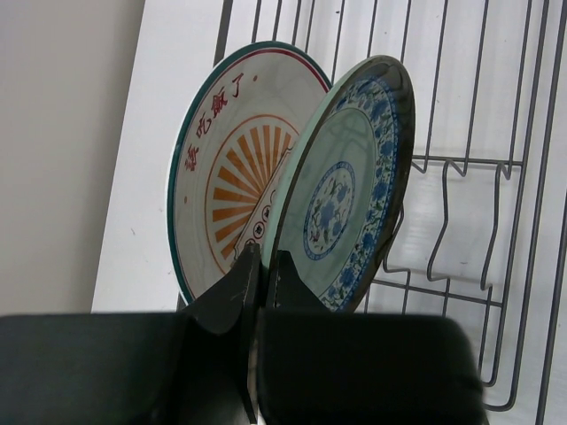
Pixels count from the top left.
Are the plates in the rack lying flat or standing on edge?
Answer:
The plates are standing on edge.
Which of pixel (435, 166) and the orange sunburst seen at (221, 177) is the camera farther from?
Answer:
Pixel (435, 166)
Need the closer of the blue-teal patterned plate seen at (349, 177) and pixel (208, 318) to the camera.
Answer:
Pixel (208, 318)
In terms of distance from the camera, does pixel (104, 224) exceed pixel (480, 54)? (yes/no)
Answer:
Yes
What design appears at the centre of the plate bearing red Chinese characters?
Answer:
An orange sunburst of radiating rays appears at the centre of that plate.
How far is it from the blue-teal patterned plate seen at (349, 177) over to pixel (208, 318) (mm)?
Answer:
About 128mm
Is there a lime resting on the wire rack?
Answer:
No, there is no lime visible on the wire rack.
